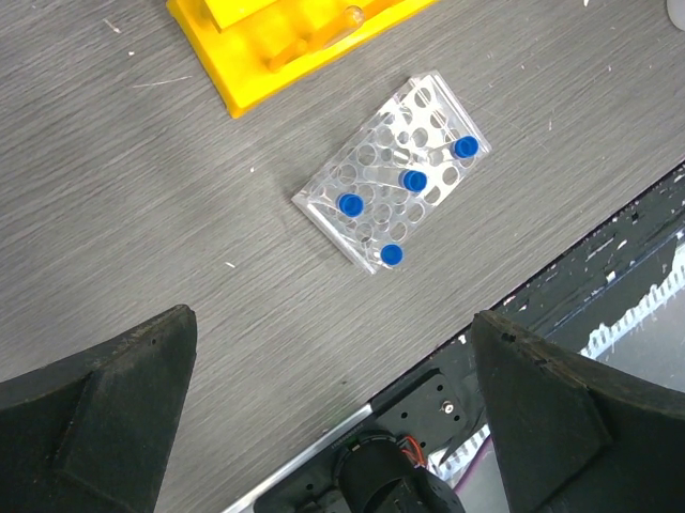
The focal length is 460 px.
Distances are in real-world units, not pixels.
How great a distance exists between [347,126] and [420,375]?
225mm

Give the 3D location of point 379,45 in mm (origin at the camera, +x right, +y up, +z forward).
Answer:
(27, 154, 337)

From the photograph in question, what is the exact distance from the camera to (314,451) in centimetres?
39.4

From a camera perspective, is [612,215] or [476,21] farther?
[612,215]

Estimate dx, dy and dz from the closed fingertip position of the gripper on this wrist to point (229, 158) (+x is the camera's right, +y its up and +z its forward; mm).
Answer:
(-74, 86, 169)

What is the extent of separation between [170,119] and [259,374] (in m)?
0.198

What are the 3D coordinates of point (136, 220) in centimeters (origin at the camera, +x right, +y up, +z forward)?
(-13.7, 2.4, 30.7)

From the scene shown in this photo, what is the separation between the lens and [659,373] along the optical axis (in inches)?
20.68

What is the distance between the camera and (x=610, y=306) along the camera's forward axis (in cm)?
47.4

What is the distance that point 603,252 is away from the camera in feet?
1.498

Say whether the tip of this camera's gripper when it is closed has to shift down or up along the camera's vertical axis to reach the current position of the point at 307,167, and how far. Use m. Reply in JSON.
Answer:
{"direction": "up", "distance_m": 0.084}

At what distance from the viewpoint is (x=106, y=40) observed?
0.914ft

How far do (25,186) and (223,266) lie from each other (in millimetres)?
131

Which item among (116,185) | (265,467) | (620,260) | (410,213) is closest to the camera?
(116,185)

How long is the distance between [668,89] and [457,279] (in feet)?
0.919

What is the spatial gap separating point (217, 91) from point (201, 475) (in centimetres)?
29.0

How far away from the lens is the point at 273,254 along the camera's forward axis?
0.344 m

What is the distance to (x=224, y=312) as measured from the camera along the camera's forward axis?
1.118 ft

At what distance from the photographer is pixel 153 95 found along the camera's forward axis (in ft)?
0.964

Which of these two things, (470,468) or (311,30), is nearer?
(311,30)

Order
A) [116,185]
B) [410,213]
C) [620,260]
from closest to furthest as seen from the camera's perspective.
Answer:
[116,185] < [410,213] < [620,260]

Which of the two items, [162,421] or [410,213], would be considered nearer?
[162,421]

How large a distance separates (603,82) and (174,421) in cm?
44.8

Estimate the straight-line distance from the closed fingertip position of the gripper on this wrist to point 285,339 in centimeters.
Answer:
22.1

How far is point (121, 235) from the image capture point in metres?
0.306

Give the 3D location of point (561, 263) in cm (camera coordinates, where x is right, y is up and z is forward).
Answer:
(20.9, -0.7, 44.1)

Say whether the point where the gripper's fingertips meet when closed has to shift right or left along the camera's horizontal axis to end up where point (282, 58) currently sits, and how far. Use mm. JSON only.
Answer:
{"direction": "left", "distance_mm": 32}
